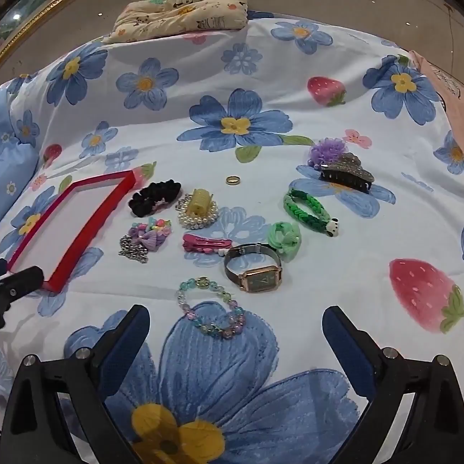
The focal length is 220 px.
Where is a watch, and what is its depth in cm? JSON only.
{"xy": [260, 279], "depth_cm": 19.7}
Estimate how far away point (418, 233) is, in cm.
22.4
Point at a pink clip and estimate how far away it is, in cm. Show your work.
Position in the image: (192, 242)
Endpoints: (183, 241), (230, 247)
Size in the image = √((230 − 183)² + (247 − 241)²) = 47 px
Real size ≈ 5.6 cm
Depth = focal length × real size / size in the image = 220 × 5.6 / 47 = 26.2 cm
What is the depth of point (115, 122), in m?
0.515
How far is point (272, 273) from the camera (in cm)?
19.7
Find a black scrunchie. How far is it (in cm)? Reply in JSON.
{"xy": [145, 202], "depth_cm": 31.7}
